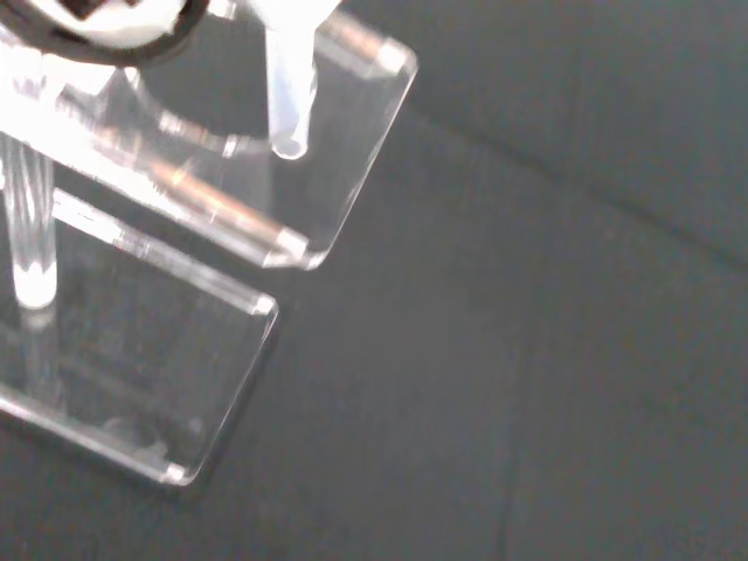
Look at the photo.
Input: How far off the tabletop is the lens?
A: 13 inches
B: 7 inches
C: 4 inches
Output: A
